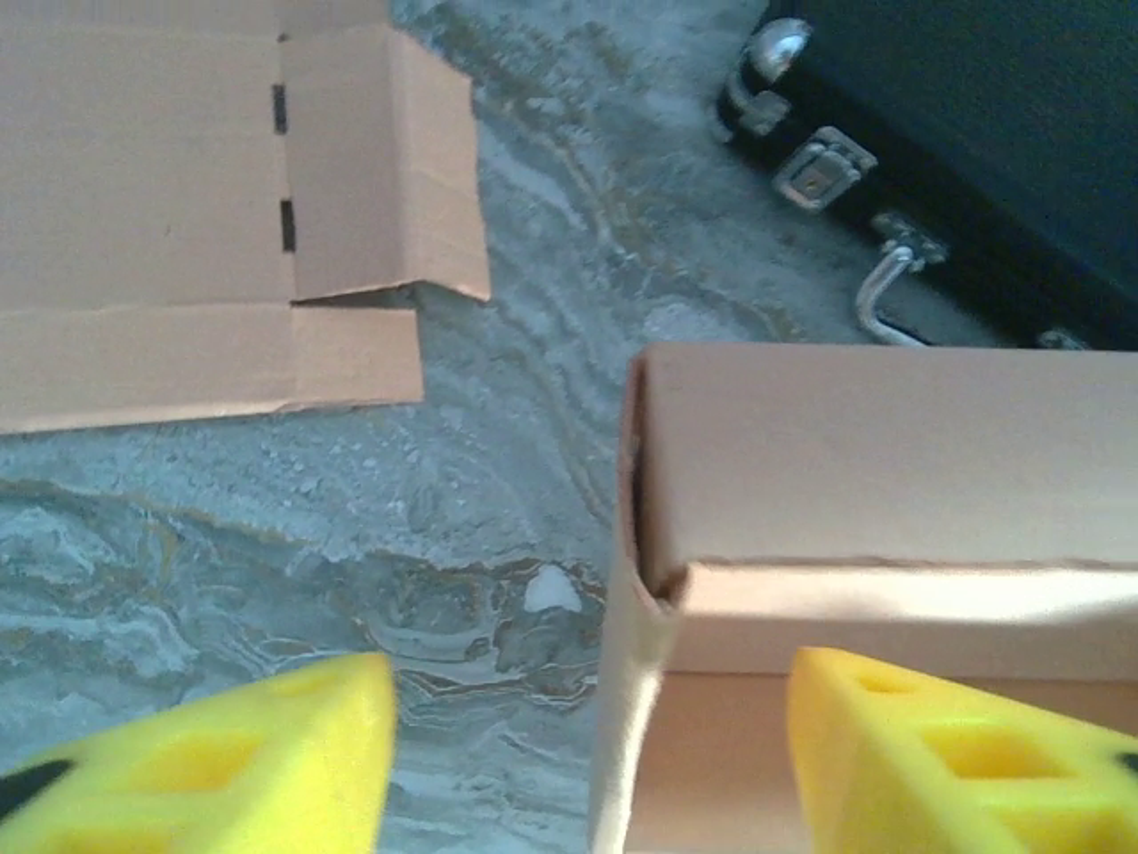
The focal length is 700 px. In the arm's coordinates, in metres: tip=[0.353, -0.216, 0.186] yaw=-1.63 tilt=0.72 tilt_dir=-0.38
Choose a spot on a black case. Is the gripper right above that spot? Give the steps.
Black case: at (962, 128)
Where the gripper would land: (461, 626)
Error right in the image ≈ 0.178 m
Error up in the image ≈ 0.188 m
Image right, in the arm's axes = (cos(yaw), sin(yaw)) = (cos(-1.63), sin(-1.63)) = (-0.059, -0.998)
Image up, in the arm's axes = (-sin(yaw), cos(yaw)) = (0.998, -0.059)
Move = error right × image right + error up × image up = 0.178 × (-0.059, -0.998) + 0.188 × (0.998, -0.059) = (0.177, -0.189) m
New position = tip + move = (0.353, -0.216) + (0.177, -0.189) = (0.530, -0.405) m
Distance to move = √(0.177² + (-0.189)²) = 0.259 m
Lined up (within 0.02 m)? 0.259 ≥ 0.02, so no
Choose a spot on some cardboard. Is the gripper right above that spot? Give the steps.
Cardboard: at (219, 168)
Where the gripper would land: (461, 626)
Error right in the image ≈ -0.093 m
Error up in the image ≈ 0.156 m
Image right, in the arm's axes = (cos(yaw), sin(yaw)) = (cos(-1.63), sin(-1.63)) = (-0.059, -0.998)
Image up, in the arm's axes = (-sin(yaw), cos(yaw)) = (0.998, -0.059)
Move = error right × image right + error up × image up = -0.093 × (-0.059, -0.998) + 0.156 × (0.998, -0.059) = (0.161, 0.084) m
New position = tip + move = (0.353, -0.216) + (0.161, 0.084) = (0.514, -0.132) m
Distance to move = √(0.161² + 0.084²) = 0.182 m
Lined up (within 0.02 m)? 0.182 ≥ 0.02, so no
